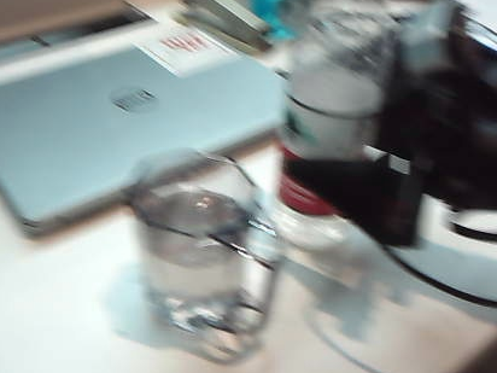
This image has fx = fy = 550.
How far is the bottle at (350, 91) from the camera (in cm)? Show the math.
True size ~ 6.1 cm
Edge pixels: (290, 78), (383, 99)
Size in pixels = sqrt((383 - 290)**2 + (99 - 78)**2) = 95 px
Distance = focal length * true size / size in pixels = 550 * 6.1 / 95 = 35.3 cm
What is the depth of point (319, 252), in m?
0.435
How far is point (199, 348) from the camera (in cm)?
36.7
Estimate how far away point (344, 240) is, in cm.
44.6
